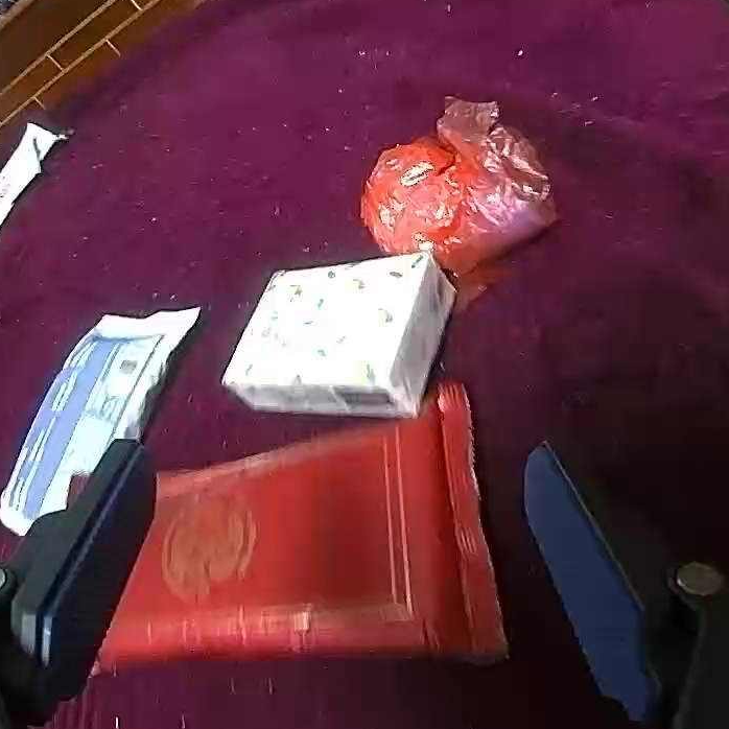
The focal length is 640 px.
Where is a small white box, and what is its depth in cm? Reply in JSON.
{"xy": [347, 335], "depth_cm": 20.6}
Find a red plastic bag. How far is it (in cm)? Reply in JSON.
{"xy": [469, 190], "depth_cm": 21.1}
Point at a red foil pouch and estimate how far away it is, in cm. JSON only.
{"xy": [342, 543], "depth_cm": 17.1}
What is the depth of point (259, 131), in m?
0.378
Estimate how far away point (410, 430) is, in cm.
18.8
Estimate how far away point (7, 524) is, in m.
0.271
